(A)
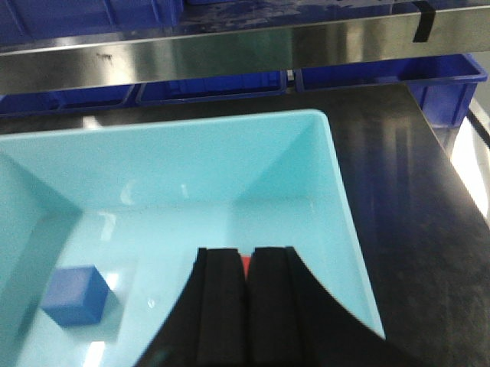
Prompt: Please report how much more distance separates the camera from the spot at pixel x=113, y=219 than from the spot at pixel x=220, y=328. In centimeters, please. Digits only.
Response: 31.6

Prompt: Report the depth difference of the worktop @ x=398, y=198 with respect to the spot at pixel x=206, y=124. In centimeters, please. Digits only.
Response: 5.1

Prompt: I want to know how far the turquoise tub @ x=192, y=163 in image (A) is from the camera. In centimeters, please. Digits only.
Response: 35.6

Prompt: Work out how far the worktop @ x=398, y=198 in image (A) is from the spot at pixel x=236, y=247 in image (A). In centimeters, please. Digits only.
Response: 16.8

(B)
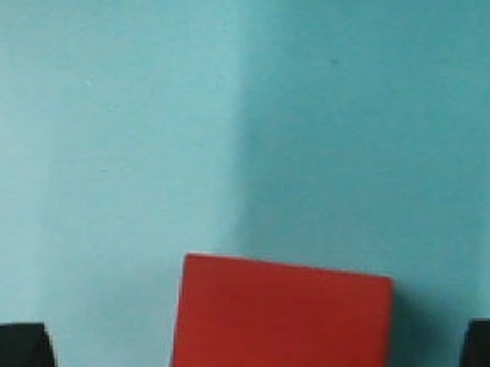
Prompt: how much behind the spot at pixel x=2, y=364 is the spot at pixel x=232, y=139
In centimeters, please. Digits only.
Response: 7.6

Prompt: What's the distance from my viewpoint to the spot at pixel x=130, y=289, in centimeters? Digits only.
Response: 17.8

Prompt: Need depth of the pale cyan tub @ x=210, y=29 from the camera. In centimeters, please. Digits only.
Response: 18.2

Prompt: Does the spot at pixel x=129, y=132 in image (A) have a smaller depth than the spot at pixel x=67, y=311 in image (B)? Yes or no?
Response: No.

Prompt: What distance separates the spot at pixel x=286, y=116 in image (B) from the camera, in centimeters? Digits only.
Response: 17.9

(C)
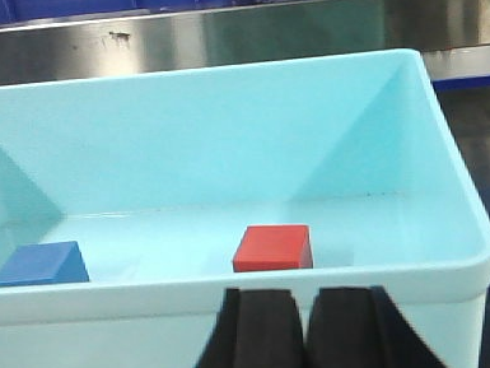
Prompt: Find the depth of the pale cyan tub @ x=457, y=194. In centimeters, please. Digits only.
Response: 23.9

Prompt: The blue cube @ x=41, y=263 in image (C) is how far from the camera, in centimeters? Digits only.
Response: 35.2

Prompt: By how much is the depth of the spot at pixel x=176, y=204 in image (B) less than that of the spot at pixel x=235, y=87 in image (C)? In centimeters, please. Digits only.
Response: 23.0

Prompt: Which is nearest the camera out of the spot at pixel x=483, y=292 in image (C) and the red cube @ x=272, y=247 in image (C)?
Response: spot at pixel x=483, y=292 in image (C)

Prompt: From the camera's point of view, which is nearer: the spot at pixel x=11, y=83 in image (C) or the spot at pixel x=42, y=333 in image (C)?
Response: spot at pixel x=42, y=333 in image (C)

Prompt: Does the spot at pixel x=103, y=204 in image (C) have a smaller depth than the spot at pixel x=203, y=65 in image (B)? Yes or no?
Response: No.

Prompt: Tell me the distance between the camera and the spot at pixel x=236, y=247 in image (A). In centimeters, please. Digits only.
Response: 35.0

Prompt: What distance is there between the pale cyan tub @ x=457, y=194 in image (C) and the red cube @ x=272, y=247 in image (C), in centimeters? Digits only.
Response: 11.4

